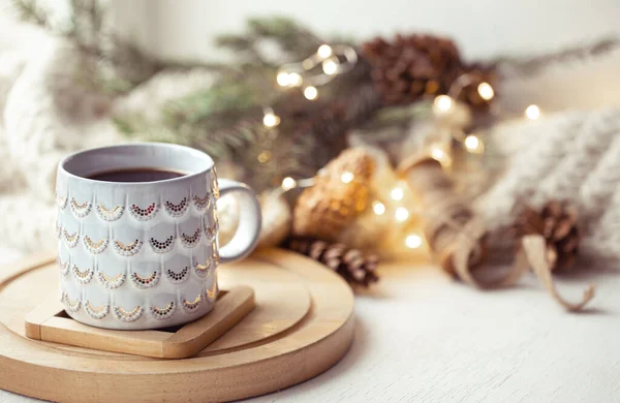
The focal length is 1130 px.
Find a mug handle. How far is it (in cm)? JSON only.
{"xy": [245, 221], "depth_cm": 67.0}
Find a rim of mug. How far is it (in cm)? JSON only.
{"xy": [136, 146], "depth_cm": 64.8}
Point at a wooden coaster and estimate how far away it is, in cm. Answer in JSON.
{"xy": [143, 340], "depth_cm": 59.3}
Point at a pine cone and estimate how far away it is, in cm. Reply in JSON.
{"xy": [421, 69], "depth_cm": 85.9}
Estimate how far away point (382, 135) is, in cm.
84.8
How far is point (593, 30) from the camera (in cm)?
87.8
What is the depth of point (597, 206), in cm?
78.0
